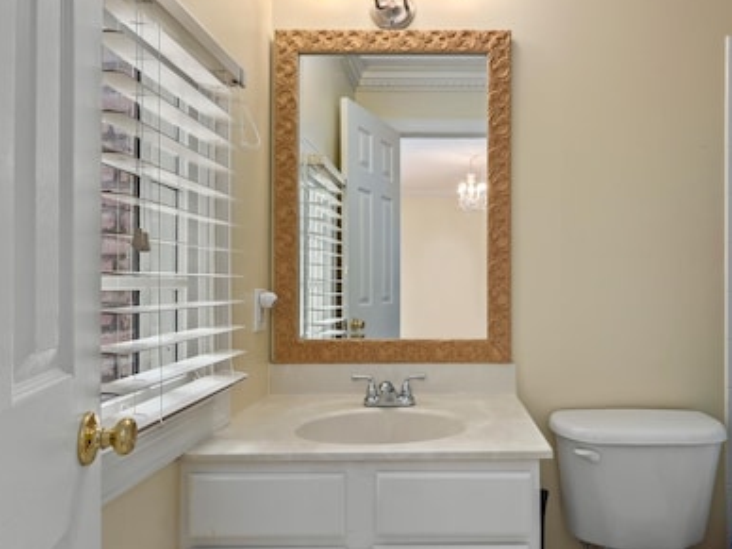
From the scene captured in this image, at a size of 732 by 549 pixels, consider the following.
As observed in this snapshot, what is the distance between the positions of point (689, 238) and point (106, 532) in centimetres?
172

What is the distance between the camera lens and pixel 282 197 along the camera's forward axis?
1961 mm

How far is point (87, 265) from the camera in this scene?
2.49 ft

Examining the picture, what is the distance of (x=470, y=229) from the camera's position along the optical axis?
6.29ft

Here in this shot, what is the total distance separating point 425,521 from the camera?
4.50 feet

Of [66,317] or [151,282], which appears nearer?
[66,317]

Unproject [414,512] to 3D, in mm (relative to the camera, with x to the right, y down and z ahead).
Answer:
(111, 530, 1374)

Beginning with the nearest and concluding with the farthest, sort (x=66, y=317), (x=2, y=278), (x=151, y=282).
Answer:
(x=2, y=278)
(x=66, y=317)
(x=151, y=282)

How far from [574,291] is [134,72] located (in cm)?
136

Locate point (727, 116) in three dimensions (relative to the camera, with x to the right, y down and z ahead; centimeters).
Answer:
(114, -50, 181)

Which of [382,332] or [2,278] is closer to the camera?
[2,278]

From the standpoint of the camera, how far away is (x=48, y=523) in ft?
2.22

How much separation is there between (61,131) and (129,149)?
394mm

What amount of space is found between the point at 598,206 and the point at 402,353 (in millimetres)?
775

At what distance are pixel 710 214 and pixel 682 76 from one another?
45 cm

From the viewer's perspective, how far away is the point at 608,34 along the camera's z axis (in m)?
1.87

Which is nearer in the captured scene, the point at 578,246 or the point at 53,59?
the point at 53,59

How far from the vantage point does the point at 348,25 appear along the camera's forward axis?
6.47 ft

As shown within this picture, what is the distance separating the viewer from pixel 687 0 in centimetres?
184

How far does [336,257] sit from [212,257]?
0.57 m

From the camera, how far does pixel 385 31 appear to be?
76.0 inches

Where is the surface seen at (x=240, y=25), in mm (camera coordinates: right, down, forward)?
(-331, -672, 1706)

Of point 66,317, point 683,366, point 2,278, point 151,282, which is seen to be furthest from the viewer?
point 683,366
